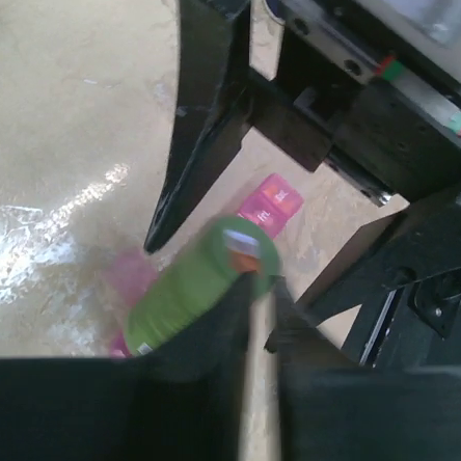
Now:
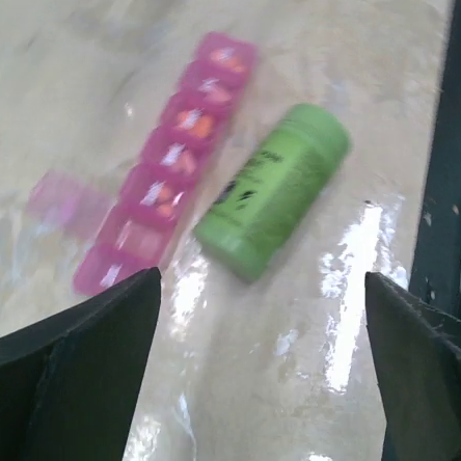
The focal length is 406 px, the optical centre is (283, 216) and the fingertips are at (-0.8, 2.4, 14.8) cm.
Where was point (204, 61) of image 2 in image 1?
[264, 192]
